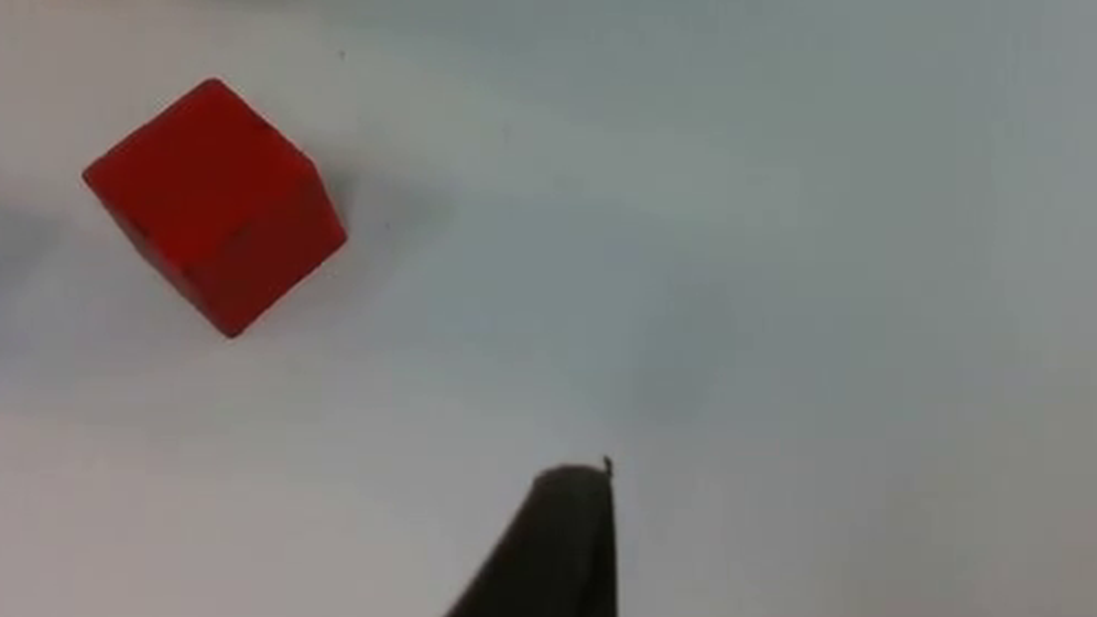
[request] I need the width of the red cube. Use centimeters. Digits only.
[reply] 6.5
